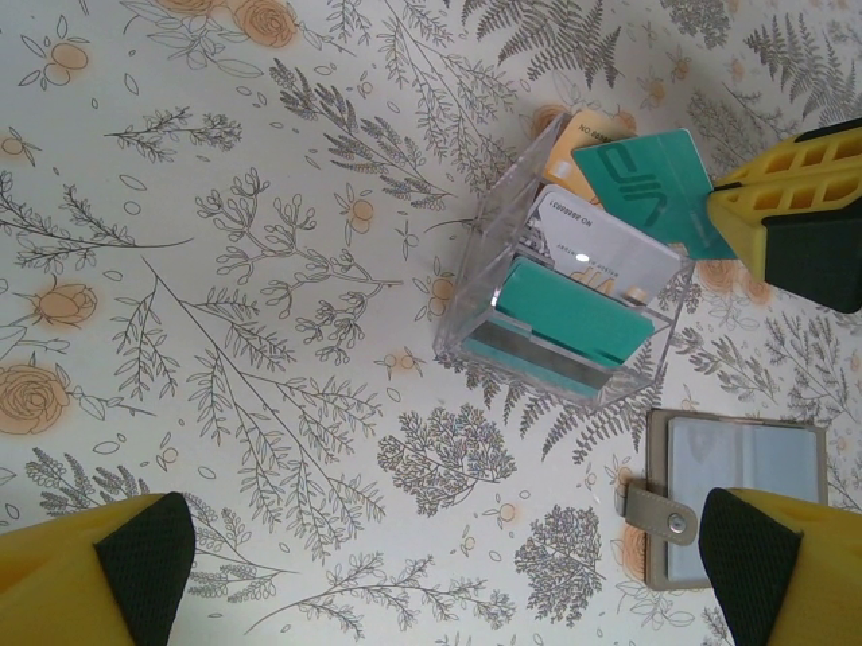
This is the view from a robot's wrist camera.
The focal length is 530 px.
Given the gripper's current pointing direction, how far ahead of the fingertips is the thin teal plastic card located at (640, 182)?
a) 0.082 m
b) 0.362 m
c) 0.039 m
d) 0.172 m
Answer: d) 0.172 m
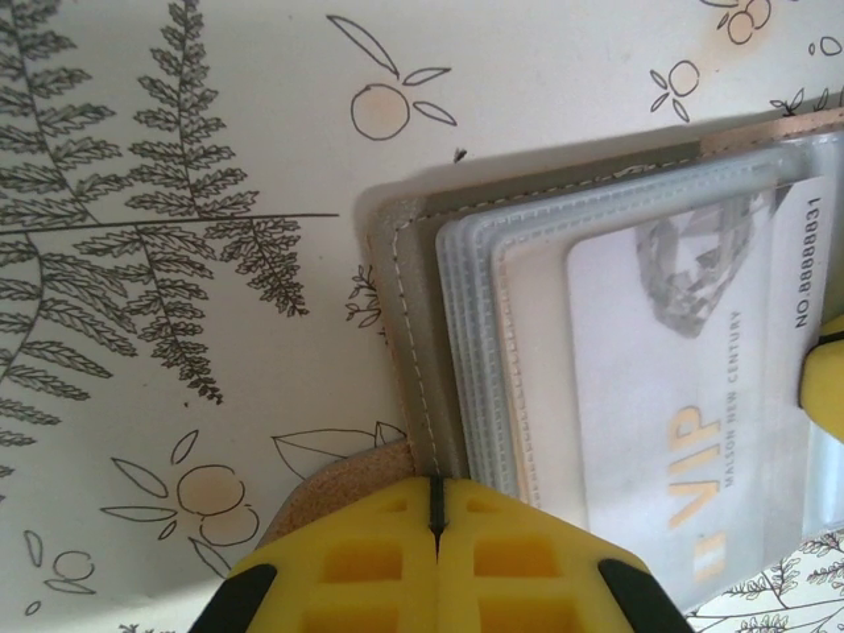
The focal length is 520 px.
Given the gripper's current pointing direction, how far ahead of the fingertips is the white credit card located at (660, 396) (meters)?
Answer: 0.005 m
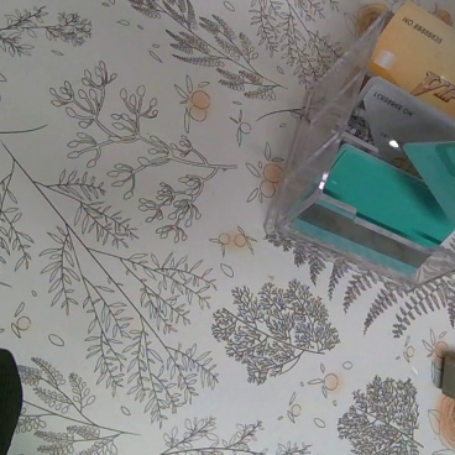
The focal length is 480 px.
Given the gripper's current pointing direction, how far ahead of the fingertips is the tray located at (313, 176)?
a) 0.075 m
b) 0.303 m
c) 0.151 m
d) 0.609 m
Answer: c) 0.151 m
